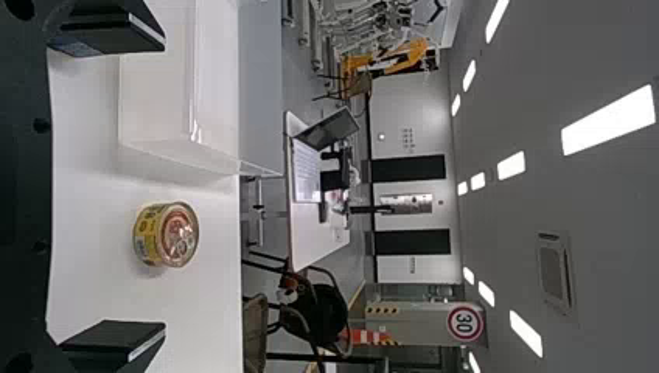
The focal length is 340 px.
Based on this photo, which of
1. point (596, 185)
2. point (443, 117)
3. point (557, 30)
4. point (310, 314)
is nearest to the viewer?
point (310, 314)

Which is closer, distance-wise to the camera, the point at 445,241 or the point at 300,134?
the point at 300,134

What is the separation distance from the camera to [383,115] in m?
6.886

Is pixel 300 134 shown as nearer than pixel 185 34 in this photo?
No

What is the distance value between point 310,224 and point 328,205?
0.304m

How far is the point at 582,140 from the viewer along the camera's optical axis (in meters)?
2.932

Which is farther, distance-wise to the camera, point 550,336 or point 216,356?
point 550,336

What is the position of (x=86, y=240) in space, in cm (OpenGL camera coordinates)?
(-23.6, -5.2, -31.8)

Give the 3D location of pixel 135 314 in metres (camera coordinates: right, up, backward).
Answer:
(-0.216, -0.142, -0.366)

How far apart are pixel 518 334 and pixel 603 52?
3768mm

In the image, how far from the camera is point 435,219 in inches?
278.67

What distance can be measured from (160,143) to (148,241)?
0.107 metres

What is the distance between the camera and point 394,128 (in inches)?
271.09

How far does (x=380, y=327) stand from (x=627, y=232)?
4.660m

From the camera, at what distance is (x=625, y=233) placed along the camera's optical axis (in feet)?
8.132

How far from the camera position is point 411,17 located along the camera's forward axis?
3.973m

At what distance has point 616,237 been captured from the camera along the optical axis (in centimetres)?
258.5

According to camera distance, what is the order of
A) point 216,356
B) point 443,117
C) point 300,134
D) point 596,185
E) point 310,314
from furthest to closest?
1. point 443,117
2. point 596,185
3. point 310,314
4. point 300,134
5. point 216,356

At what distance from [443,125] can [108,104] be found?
22.868ft

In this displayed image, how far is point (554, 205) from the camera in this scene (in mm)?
3506

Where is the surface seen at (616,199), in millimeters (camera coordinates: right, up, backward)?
(2163, -112, -2563)

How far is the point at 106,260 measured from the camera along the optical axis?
0.336 meters

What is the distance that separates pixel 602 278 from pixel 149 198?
11.462ft
